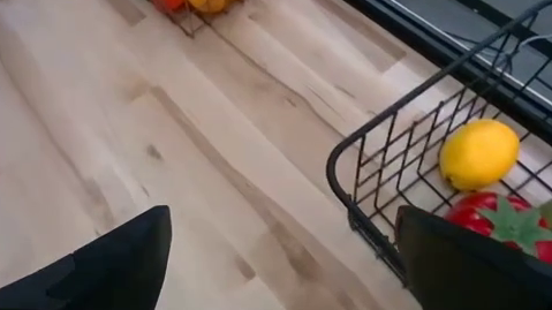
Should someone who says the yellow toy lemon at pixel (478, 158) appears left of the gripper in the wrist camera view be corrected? Yes.
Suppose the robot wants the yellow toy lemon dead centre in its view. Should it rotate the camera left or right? Right.
